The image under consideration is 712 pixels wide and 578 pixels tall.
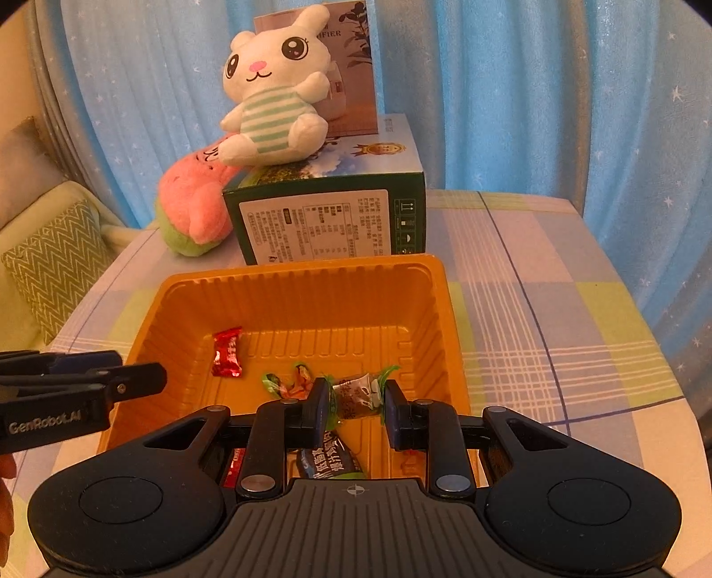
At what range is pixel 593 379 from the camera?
0.810 feet

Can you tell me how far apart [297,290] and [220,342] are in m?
0.091

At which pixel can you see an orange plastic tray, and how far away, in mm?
[294, 289], 291 mm

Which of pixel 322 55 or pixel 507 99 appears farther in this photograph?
pixel 507 99

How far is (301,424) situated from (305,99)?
30.1 cm

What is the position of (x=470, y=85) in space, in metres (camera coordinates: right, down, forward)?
(0.203, -0.393, 0.467)

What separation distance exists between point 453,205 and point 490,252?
12.4cm

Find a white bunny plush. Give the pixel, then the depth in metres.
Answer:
(272, 98), 0.268 metres

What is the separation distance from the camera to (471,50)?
409mm

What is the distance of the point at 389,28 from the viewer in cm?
36.3

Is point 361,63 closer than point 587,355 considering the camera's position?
No

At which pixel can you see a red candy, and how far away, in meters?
[228,352], 0.290 meters

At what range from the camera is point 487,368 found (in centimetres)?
27.6

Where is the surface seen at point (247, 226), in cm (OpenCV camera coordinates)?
(-11.3, -8.5, 32.9)

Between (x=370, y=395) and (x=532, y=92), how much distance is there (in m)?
0.571

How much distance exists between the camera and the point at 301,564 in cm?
3.8

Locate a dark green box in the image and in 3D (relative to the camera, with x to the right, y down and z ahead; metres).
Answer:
[329,214], at (-0.025, -0.091, 0.314)

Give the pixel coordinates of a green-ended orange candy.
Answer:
[305,383]

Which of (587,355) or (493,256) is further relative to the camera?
(493,256)

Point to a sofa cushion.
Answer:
[58, 262]

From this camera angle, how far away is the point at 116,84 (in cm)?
64.7

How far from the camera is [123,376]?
0.466ft

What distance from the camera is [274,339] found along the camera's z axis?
1.034 ft
